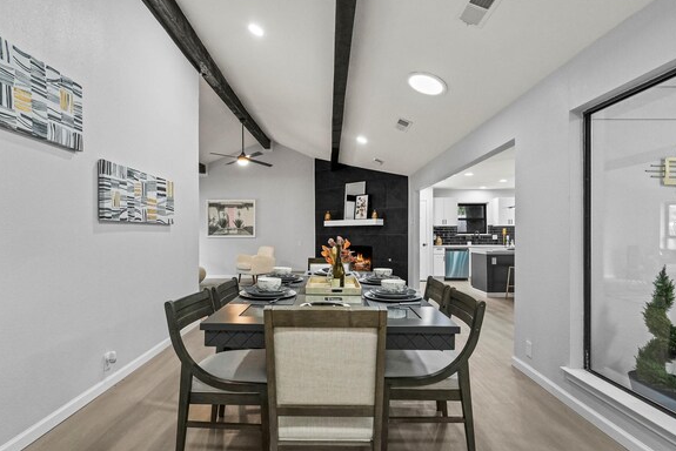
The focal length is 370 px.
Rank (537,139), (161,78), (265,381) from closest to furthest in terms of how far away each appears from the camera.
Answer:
1. (265,381)
2. (537,139)
3. (161,78)

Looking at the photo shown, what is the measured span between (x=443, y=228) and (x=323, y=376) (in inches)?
346

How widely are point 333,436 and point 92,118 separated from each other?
8.19ft

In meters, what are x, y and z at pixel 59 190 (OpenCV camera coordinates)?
(-1.62, -0.20, 2.13)

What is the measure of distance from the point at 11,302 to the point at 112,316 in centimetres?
92

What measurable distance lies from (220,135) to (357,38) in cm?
501

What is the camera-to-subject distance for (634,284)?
211 cm

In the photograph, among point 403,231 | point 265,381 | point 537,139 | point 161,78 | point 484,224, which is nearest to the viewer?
point 265,381

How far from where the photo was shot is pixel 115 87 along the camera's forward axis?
9.04 ft

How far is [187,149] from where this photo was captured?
4.12 meters

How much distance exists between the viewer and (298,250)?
28.6ft

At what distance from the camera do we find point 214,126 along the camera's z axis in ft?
22.6

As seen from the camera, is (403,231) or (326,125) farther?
(403,231)

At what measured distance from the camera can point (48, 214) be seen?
6.69ft

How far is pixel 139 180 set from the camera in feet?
9.91

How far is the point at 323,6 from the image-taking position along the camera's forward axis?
2921mm

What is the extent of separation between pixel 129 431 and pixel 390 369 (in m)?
1.50

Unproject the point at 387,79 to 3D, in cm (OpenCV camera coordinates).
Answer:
(47, -140, 358)

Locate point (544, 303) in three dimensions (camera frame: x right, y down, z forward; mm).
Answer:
(1498, 569, 2683)

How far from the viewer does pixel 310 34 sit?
3.32 metres

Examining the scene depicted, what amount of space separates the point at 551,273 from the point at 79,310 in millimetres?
3158

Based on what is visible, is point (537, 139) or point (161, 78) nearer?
point (537, 139)

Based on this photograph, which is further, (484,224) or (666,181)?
(484,224)
